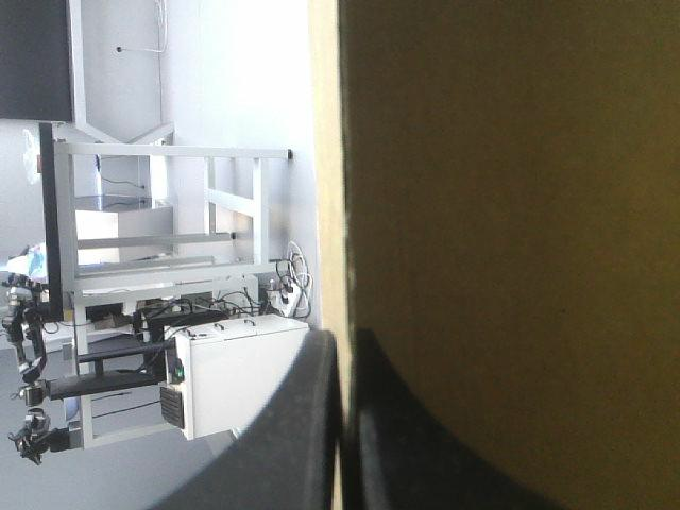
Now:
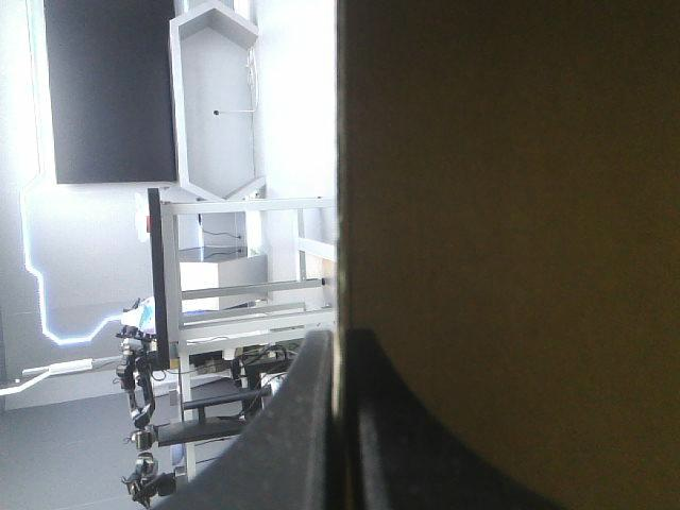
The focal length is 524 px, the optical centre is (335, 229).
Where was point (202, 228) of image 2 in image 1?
[101, 175]
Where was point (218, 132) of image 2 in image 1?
[120, 71]
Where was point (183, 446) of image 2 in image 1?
[78, 400]
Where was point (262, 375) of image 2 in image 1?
[166, 328]
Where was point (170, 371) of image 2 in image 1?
[64, 323]
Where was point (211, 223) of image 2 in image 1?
[112, 170]
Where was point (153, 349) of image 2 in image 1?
[44, 299]
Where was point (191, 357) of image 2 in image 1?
[88, 310]
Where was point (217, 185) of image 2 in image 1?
[119, 129]
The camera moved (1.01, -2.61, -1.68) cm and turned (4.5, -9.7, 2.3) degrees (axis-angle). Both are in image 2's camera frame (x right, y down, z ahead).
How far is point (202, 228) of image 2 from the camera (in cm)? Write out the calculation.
Match in image 1: (101, 175)
Lens distortion: small
With the camera's turn undone = (101, 175) rotated by (-4.5, 9.7, -2.3) degrees = (201, 225)
Shift in y = 225 − 228 = -3 px, too small to triangulate
Estimated depth ≈ 563.0 cm
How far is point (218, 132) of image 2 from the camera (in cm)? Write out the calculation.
Match in image 1: (120, 71)
Lens distortion: small
With the camera's turn undone = (120, 71) rotated by (-4.5, 9.7, -2.3) degrees = (216, 128)
Shift in y = 128 − 132 = -4 px, too small to triangulate
Estimated depth ≈ 537.1 cm
